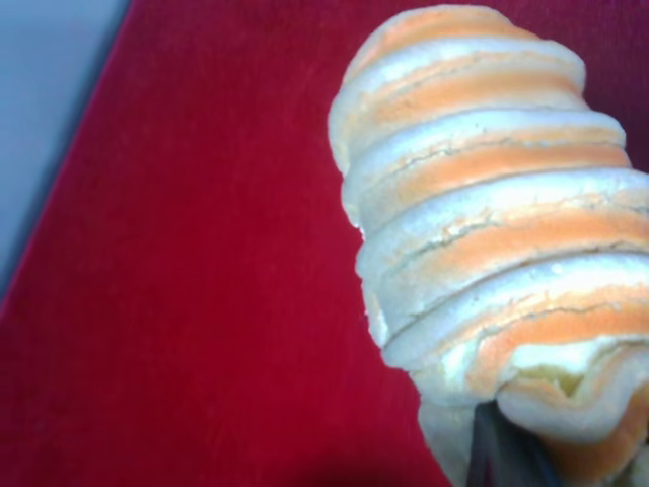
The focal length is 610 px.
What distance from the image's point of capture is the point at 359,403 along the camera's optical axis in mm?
252

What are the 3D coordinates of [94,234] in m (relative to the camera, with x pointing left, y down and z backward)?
(0.108, -0.005, -0.284)

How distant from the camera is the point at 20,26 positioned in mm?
286

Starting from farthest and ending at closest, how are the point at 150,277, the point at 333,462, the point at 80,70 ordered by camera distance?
the point at 80,70, the point at 150,277, the point at 333,462

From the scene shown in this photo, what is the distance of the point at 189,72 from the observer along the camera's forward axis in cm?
29.6

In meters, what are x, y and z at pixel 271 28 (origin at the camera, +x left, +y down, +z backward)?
(0.028, -0.104, -0.296)

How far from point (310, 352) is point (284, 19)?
158 millimetres

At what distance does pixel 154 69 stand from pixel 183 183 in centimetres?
6.1

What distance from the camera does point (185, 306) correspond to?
0.886 ft

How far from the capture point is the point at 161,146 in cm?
28.9

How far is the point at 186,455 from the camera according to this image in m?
0.258

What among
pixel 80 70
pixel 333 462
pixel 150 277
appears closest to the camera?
pixel 333 462

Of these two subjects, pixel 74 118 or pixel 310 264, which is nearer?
pixel 310 264

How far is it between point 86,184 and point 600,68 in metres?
0.237

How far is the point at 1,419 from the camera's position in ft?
0.896

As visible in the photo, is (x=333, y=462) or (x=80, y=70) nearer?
(x=333, y=462)

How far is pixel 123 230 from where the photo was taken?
282 millimetres

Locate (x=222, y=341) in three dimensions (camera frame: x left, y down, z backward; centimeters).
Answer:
(4.6, 4.1, -26.5)

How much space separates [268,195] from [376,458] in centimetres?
12.1

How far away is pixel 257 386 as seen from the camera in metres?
0.260

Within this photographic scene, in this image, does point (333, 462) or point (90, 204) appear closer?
point (333, 462)

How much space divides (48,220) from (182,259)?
0.226ft

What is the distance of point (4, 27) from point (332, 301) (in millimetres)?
193
